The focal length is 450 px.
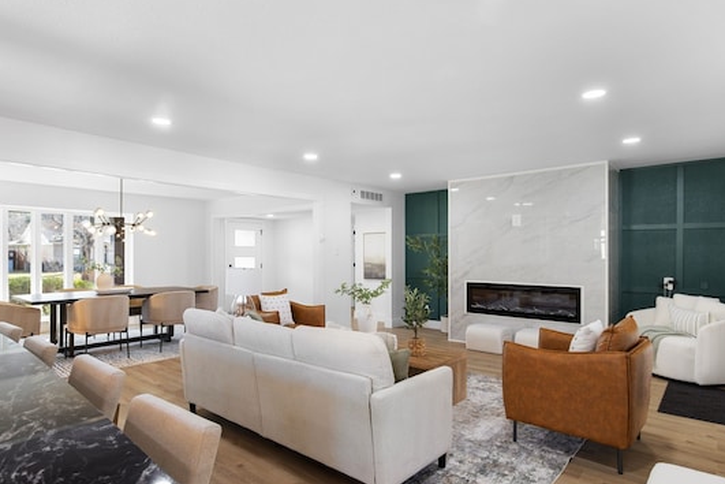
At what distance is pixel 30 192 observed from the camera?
24.2 feet

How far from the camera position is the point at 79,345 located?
6.16 m

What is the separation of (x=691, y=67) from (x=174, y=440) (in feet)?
11.6

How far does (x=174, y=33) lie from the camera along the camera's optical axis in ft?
7.91

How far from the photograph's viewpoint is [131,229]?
7046 mm

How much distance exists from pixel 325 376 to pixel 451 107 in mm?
2362

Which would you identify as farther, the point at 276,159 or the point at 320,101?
the point at 276,159

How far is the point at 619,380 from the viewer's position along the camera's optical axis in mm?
2753

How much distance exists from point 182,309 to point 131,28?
4.83 meters

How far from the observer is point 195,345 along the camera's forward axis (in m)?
3.62

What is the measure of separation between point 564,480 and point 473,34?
8.71 feet

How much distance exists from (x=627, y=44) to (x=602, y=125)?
1.75 metres

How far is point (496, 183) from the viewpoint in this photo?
6.67m

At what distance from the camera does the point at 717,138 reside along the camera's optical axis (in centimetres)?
478

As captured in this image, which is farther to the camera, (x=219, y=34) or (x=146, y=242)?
(x=146, y=242)

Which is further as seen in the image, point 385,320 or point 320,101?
point 385,320

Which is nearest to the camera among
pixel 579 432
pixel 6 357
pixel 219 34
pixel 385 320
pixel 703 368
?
pixel 6 357

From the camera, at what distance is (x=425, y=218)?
8.52m

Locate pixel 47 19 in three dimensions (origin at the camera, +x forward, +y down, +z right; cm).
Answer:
(224, -112, -159)

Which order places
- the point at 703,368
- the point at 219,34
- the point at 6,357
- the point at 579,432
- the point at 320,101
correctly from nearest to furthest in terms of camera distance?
1. the point at 6,357
2. the point at 219,34
3. the point at 579,432
4. the point at 320,101
5. the point at 703,368

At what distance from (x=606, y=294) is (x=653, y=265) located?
102 cm

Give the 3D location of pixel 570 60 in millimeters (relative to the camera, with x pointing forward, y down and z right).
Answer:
(2817, -1109, 1272)

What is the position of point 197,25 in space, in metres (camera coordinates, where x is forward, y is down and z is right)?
(2.33, -1.12, -0.86)
